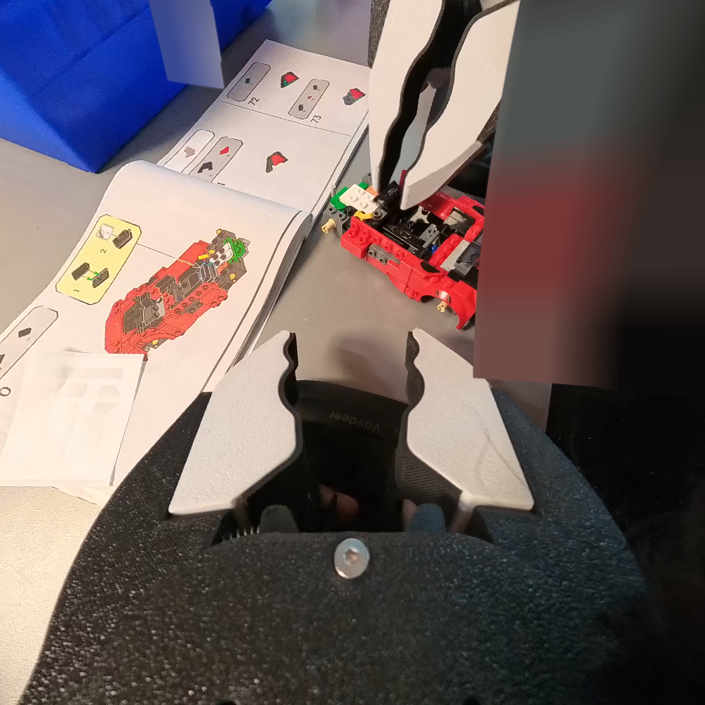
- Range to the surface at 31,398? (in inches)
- 6 inches
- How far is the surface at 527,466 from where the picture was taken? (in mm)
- 68 millimeters
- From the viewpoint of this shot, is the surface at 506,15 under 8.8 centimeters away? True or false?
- false
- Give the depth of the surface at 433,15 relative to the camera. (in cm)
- 12 centimeters
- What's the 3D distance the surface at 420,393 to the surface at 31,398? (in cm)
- 20 centimeters
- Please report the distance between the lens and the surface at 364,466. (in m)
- 0.13 meters
